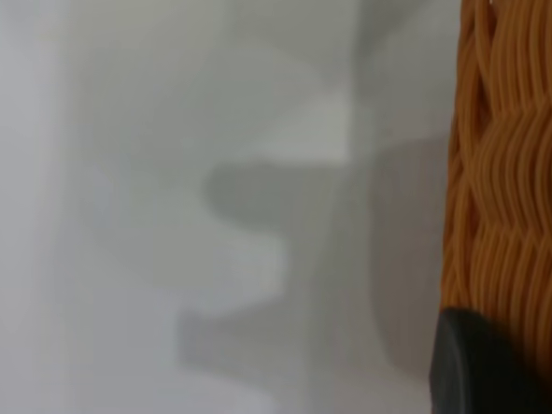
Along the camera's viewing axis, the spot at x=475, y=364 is 10.1 cm out.
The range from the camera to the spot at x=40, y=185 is 27.1 cm.
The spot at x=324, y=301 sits 25.9 cm from the camera.
